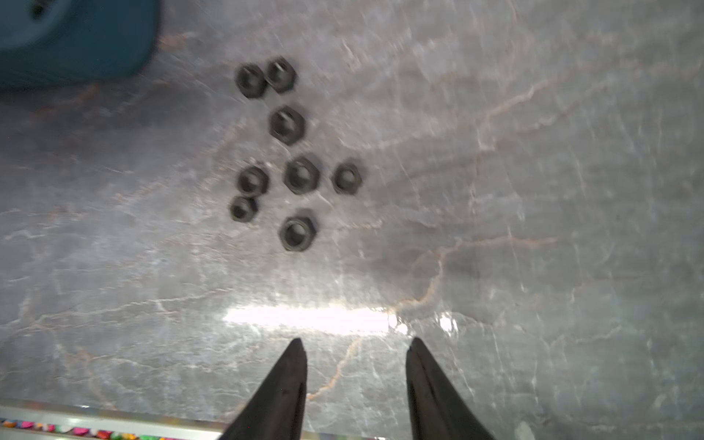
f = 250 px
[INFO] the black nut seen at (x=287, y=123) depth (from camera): 19cm.
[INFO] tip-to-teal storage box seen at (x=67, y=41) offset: Left 17cm / up 11cm / forward 11cm.
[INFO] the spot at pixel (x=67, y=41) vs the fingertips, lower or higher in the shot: Higher.
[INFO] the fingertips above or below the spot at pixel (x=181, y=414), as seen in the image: Above.
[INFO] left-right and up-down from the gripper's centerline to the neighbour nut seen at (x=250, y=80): Left 8cm / up 9cm.
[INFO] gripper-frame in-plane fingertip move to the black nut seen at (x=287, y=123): Left 5cm / up 6cm.
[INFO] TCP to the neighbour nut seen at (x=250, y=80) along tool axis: 15cm.
